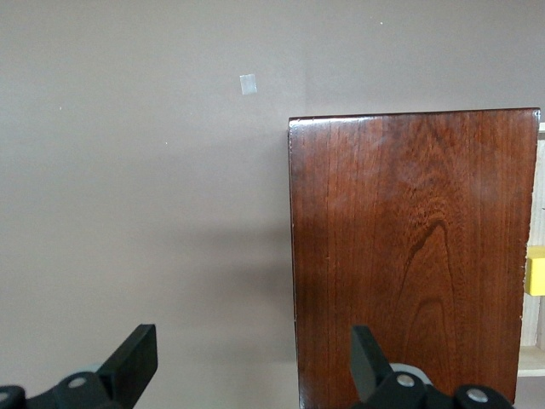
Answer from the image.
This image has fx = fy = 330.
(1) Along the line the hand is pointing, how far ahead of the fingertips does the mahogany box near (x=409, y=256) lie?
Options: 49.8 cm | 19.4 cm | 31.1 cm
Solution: 19.4 cm
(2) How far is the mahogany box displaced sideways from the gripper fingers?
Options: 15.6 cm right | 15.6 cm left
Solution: 15.6 cm right
